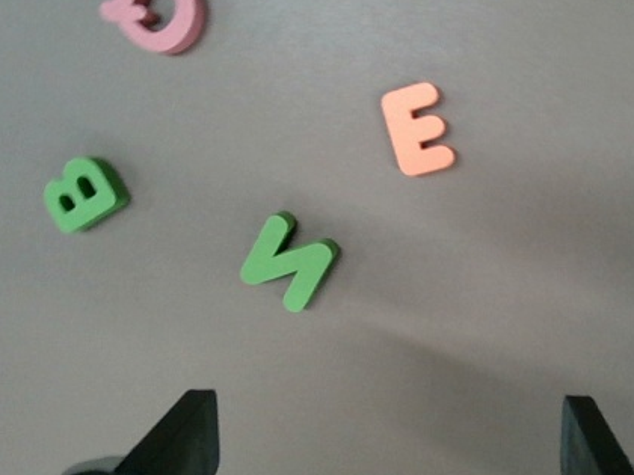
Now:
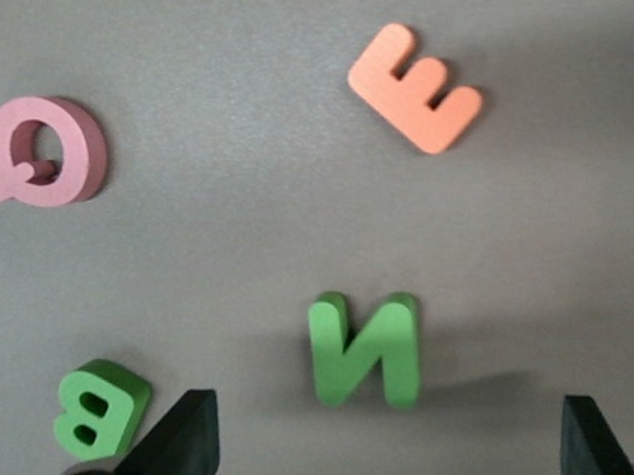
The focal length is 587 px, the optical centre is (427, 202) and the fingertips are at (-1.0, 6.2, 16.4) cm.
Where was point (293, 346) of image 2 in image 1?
[243, 230]
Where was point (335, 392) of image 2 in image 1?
[253, 276]
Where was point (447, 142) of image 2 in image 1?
[417, 172]
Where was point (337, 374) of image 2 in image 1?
[261, 265]
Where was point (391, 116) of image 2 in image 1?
[394, 136]
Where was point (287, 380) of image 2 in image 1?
[225, 249]
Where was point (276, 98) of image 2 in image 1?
[331, 75]
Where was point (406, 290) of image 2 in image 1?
[337, 241]
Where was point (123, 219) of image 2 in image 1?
[182, 82]
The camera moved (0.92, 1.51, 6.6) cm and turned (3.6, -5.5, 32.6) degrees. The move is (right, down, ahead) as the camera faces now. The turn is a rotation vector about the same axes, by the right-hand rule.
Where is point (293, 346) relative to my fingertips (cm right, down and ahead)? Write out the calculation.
Match in image 1: (243, 230)
Lens distortion: small
With the camera's turn undone = (243, 230) rotated by (-3.6, 5.5, -32.6) degrees = (352, 342)
Shift in x = 352 - 293 = 59 px
Pixels from centre = 352 - 427 = -75 px
Depth = (focal length * move right - pixels from centre * move ahead) / shift = (587 * 0.92 - (-75) * 6.6) / 59 = (540.04 - (-495)) / 59 = 1035.04 / 59 = 17.5 cm
Right of the camera = (x - centre x) * depth / focal length = (293 - 427) * 17.5 / 587 = -4.0 cm
Down from the camera = (y - centre y) * depth / focal length = (346 - 202) * 17.5 / 587 = 4.3 cm
Offset = (right, down, depth) - fingertips = (-4.0, 4.3, 17.5) - (-1.0, 6.2, 16.4) = (-3.0, -1.9, 1.1) cm
If I closed now, would that point be between the fingertips? no
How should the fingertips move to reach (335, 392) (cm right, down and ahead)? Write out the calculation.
Match in image 1: (253, 276)
Lens distortion: small
With the camera's turn undone = (253, 276) rotated by (-3.6, 5.5, -32.6) degrees = (384, 377)
Shift in x = 384 - 335 = 49 px
Pixels from centre = 384 - 427 = -43 px
Depth = (focal length * move right - pixels from centre * move ahead) / shift = (587 * 0.92 - (-43) * 6.6) / 49 = (540.04 - (-283.8)) / 49 = 823.84 / 49 = 16.8 cm
Right of the camera = (x - centre x) * depth / focal length = (335 - 427) * 16.8 / 587 = -2.6 cm
Down from the camera = (y - centre y) * depth / focal length = (392 - 202) * 16.8 / 587 = 5.4 cm
Offset = (right, down, depth) - fingertips = (-2.6, 5.4, 16.8) - (-1.0, 6.2, 16.4) = (-1.6, -0.8, 0.4) cm
If I closed now, would that point be between the fingertips? yes
